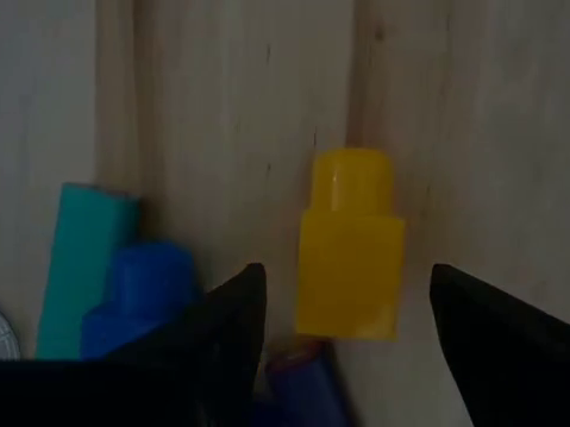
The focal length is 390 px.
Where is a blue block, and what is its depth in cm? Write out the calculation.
Pixel: (150, 292)
Edge pixels: (83, 316), (193, 260)
Size in the image = √((193 − 83)² + (316 − 260)²) = 123 px
Real size ≈ 3.8 cm
Depth = focal length × real size / size in the image = 390 × 3.8 / 123 = 12.0 cm
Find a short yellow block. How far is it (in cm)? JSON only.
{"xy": [346, 249], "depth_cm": 11.9}
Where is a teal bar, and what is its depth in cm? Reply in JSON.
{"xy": [77, 280], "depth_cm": 13.4}
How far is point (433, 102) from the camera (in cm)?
14.1
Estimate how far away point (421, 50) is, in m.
0.139
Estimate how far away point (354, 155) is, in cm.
12.2
